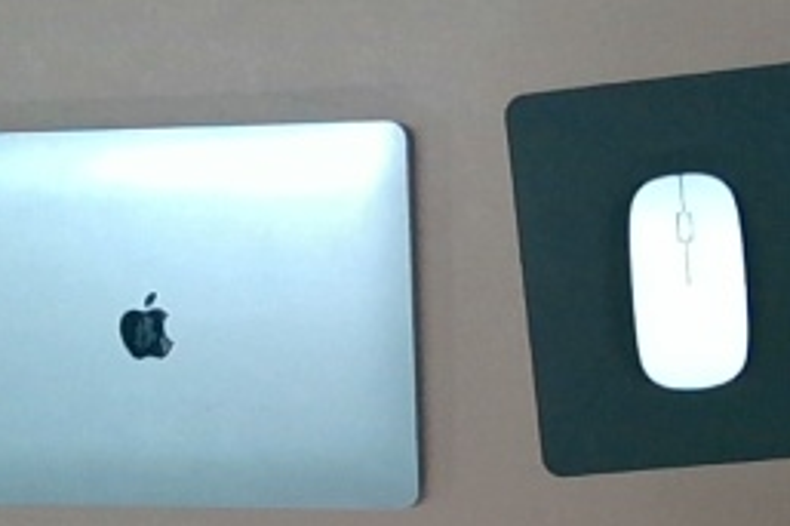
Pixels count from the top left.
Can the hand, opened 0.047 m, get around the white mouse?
no
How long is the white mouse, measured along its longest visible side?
0.114 m
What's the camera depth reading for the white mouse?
0.628 m
